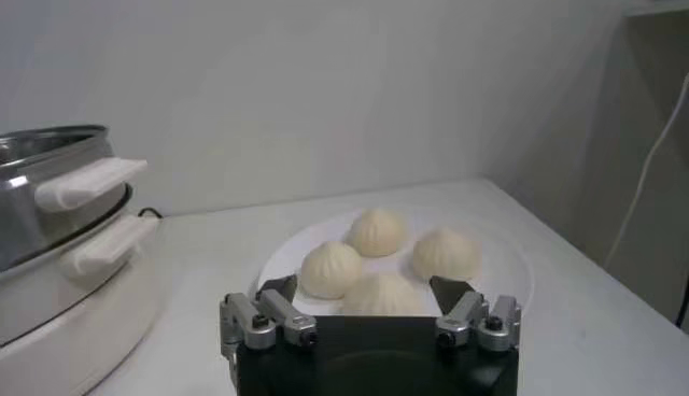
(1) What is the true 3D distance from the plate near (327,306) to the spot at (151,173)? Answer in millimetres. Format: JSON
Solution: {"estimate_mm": 485}
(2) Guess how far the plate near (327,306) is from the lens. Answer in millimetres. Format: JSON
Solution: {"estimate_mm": 403}
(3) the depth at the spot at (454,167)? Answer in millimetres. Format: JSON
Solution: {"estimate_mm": 742}
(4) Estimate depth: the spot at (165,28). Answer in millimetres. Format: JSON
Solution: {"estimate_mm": 583}
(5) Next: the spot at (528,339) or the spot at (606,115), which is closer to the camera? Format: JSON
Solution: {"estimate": "spot at (528,339)"}
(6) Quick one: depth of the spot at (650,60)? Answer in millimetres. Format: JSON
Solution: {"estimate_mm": 687}
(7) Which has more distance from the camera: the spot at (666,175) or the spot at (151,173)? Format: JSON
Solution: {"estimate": "spot at (666,175)"}
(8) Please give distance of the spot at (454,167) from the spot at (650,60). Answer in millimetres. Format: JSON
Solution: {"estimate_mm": 426}
